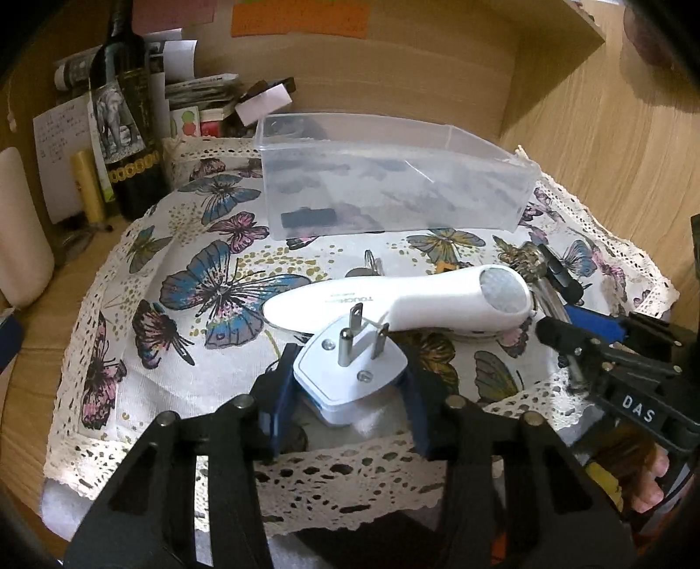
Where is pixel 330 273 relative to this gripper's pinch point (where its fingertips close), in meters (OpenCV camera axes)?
(-0.013, -0.041, 0.043)

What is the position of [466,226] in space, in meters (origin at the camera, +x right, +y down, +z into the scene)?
(0.111, -0.054, 0.235)

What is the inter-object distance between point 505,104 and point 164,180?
0.617m

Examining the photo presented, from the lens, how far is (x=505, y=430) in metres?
0.062

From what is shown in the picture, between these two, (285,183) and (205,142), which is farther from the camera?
(205,142)

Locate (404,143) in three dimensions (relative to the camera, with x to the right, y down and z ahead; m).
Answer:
(0.073, -0.186, 0.322)

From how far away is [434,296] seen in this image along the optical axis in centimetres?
12.5

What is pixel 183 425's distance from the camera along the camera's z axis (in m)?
0.064

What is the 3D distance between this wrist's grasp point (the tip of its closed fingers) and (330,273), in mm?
60

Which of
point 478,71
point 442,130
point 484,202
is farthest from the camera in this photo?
point 478,71

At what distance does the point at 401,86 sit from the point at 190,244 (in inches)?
16.23

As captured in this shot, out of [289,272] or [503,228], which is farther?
[503,228]

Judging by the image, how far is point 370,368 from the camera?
9.3cm

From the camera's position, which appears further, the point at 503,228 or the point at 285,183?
the point at 503,228

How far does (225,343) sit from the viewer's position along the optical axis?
0.415 ft

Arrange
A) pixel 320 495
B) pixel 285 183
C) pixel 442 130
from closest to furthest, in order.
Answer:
pixel 320 495, pixel 285 183, pixel 442 130

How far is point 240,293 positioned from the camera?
0.153 metres

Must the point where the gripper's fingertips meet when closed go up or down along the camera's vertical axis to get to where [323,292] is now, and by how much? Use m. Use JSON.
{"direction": "up", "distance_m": 0.030}

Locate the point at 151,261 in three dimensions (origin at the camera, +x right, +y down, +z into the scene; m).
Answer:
(-0.150, -0.016, 0.163)

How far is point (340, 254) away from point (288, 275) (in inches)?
1.62

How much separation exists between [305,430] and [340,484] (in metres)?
0.028

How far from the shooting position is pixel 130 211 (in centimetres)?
21.4

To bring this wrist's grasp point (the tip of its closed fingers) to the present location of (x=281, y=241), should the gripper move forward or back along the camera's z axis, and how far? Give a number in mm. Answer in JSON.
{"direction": "forward", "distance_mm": 62}

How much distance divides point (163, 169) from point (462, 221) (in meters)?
0.330

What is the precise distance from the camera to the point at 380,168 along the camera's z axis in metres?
0.171

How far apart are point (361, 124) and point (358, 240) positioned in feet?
0.594

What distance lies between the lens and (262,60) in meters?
0.286
